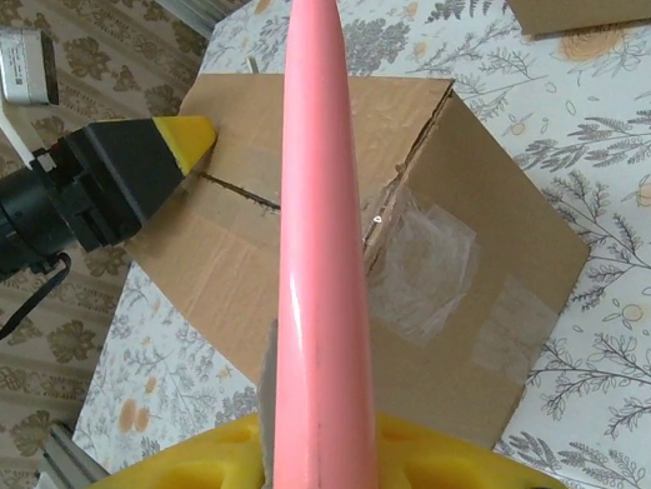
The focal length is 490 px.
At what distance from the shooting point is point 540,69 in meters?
0.35

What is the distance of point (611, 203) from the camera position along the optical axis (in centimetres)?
28.4

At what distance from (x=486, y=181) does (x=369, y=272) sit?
0.07 m

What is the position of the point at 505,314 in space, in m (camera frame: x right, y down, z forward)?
(0.089, 0.035, 0.244)

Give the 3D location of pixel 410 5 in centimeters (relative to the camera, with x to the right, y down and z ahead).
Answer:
(8.3, -23.5, 48.3)

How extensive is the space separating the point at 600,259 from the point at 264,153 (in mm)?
196

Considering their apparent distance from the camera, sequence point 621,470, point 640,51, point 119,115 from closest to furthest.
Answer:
1. point 621,470
2. point 640,51
3. point 119,115

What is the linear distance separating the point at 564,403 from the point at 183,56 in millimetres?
837

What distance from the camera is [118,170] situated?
258mm

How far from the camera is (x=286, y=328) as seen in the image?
0.06m

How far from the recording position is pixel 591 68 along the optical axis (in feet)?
1.06

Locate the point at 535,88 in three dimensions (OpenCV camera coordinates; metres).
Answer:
(0.148, -0.110, 0.348)

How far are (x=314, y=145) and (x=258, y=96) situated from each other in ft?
0.70

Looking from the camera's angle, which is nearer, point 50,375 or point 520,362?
point 520,362

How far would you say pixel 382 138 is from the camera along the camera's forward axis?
190mm

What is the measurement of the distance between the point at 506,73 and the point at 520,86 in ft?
0.07

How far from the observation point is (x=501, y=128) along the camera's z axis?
0.36 metres

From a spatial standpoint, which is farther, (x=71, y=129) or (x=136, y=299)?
(x=71, y=129)

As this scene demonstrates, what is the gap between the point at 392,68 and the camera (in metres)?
0.47

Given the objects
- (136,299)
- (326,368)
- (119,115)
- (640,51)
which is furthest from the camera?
(119,115)

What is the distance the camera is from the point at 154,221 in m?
0.31

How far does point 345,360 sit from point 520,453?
0.832 feet

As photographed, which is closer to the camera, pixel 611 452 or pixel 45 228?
pixel 611 452
